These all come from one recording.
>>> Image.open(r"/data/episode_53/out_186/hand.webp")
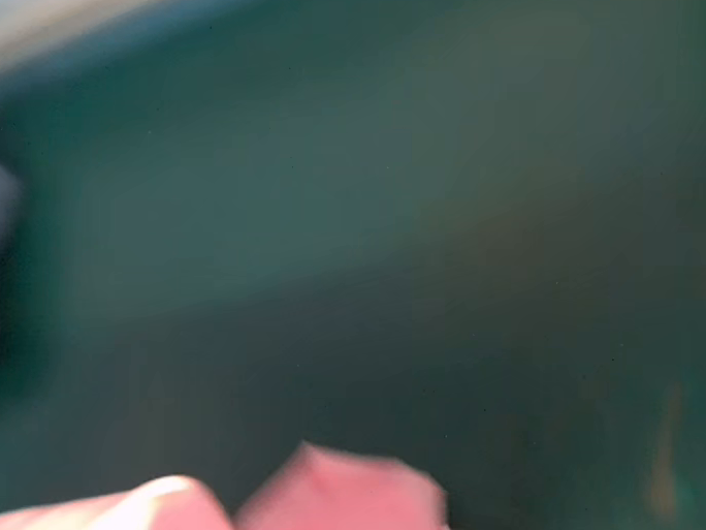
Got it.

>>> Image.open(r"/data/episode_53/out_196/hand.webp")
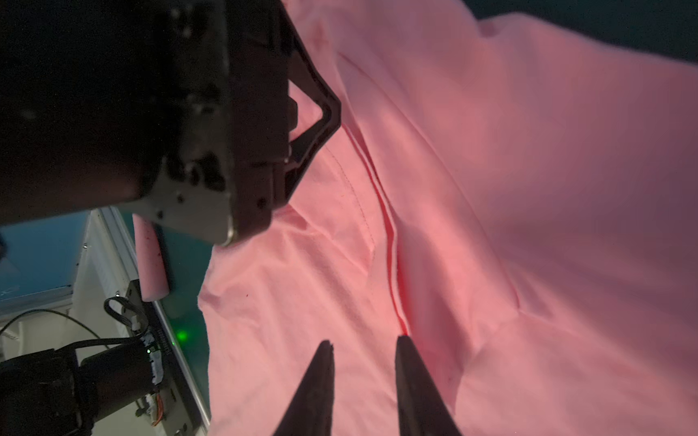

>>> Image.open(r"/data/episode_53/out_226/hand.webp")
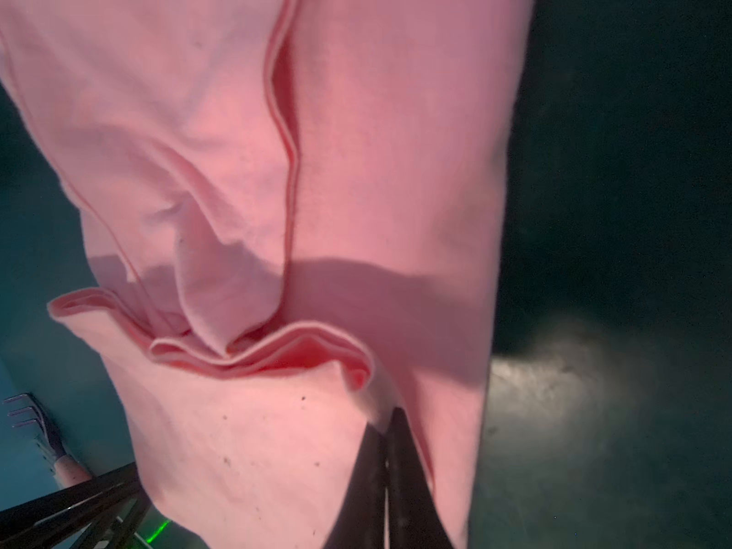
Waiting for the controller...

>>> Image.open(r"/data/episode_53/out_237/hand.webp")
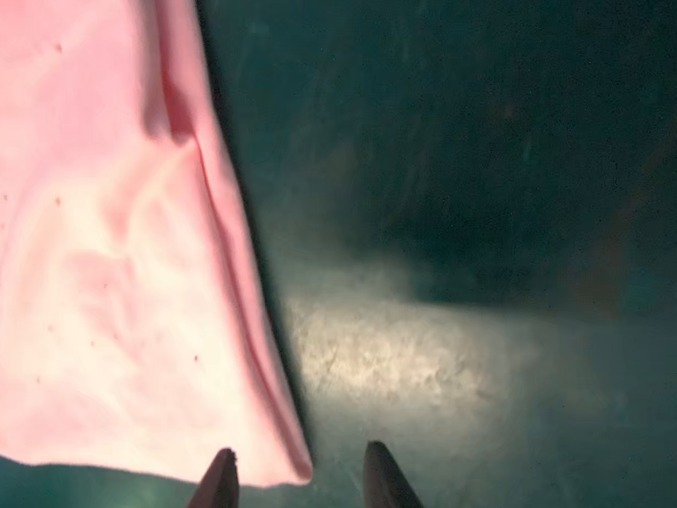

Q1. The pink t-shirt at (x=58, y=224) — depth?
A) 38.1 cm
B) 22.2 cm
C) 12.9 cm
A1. C) 12.9 cm

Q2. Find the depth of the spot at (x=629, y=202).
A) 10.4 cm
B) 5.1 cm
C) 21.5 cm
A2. A) 10.4 cm

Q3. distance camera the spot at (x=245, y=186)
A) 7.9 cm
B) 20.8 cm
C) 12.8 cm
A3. C) 12.8 cm

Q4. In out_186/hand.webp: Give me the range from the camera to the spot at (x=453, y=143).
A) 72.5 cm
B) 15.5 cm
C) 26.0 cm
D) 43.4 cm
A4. D) 43.4 cm

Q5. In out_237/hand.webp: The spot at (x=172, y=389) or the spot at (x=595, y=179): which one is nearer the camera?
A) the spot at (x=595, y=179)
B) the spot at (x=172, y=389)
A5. A) the spot at (x=595, y=179)

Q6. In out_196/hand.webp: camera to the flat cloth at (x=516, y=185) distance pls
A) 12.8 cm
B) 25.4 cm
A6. A) 12.8 cm

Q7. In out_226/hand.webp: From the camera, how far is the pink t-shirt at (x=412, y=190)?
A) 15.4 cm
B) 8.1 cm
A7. B) 8.1 cm

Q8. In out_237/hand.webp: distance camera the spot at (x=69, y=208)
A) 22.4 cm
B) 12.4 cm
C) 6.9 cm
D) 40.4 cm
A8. B) 12.4 cm

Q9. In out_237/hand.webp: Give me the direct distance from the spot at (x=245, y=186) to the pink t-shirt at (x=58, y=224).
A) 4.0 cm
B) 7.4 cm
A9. B) 7.4 cm

